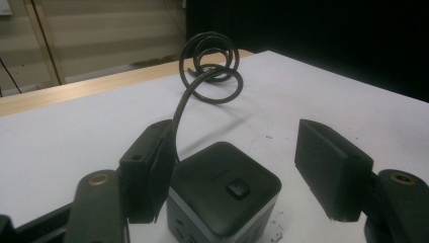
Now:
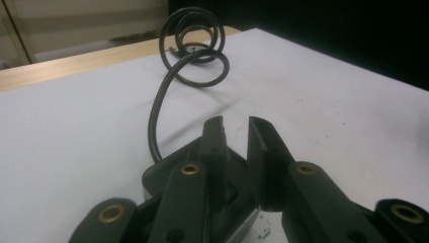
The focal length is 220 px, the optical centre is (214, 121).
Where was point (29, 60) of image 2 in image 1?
[59, 82]
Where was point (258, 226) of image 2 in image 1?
[270, 230]
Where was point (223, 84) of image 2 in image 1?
[237, 101]
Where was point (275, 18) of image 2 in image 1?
[288, 41]
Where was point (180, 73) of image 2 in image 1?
[197, 90]
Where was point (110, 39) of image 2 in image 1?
[132, 64]
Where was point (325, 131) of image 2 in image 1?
hidden
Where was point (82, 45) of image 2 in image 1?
[106, 69]
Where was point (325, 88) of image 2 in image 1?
[337, 105]
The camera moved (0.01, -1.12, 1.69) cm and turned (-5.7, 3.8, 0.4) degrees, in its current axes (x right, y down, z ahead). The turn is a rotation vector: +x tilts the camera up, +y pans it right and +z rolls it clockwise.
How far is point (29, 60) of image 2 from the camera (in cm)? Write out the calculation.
Same point in image 1: (59, 82)
Lens distortion: small
Corrected for the turn = (59, 82) rotated by (5.7, -3.8, -0.4) degrees = (32, 57)
Disparity in x = 32 - 29 = 3 px, too small to triangulate
Estimated depth ≈ 115.1 cm
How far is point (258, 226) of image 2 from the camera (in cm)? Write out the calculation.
Same point in image 1: (270, 230)
Lens distortion: small
Corrected for the turn = (270, 230) rotated by (5.7, -3.8, -0.4) degrees = (253, 202)
Disparity in y = 202 - 226 = -24 px
Pixels from centre = 202 - 121 = 81 px
Depth = (focal length * move down - pixels from centre * move ahead) / disparity = (220 * (-1.12) - 81 * 1.69) / (-24) = (-246.4 - 136.89) / (-24) = -383.29 / (-24) = 16.0 cm
